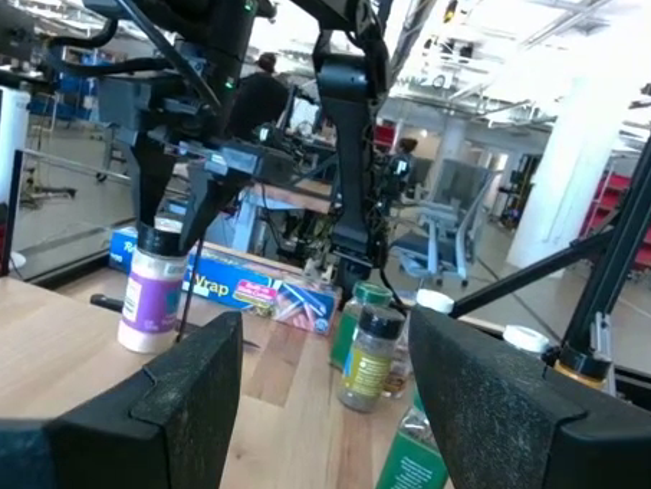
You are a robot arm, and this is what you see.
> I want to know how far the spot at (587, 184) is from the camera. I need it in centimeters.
Approximately 412.7 centimeters.
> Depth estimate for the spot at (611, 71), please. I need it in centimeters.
Estimated at 406.6 centimeters.
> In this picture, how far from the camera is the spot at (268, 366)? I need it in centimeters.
Approximately 51.8 centimeters.
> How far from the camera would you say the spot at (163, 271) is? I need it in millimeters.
Somewhere near 382 millimeters.
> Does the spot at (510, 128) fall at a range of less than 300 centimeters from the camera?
nope
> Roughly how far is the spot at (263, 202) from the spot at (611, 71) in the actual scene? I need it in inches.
It comes to 135.7 inches.
